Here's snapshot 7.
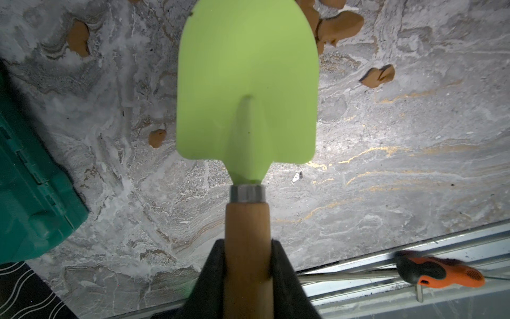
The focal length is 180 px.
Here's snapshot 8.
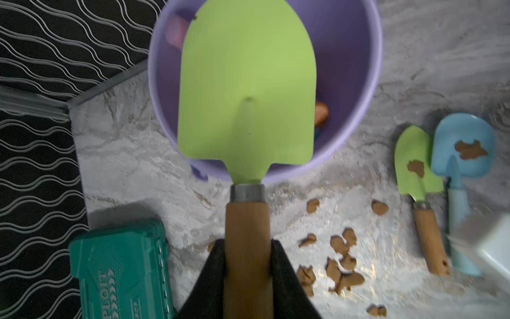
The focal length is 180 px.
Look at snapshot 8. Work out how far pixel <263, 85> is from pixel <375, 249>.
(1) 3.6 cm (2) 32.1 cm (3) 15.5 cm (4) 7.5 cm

(2)

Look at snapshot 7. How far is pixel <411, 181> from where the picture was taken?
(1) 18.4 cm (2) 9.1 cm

(1)

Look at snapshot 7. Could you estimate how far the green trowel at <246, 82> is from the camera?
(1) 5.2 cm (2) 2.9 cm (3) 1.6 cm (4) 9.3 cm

(4)

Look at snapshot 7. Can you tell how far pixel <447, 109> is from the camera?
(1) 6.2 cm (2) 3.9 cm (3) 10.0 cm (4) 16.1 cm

(4)

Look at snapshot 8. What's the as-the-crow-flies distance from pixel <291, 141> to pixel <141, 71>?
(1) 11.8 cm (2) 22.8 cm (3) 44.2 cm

(3)

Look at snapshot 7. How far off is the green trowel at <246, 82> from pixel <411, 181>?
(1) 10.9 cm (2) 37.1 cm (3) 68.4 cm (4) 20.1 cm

(4)

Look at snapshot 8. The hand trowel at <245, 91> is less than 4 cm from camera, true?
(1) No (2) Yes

(1)

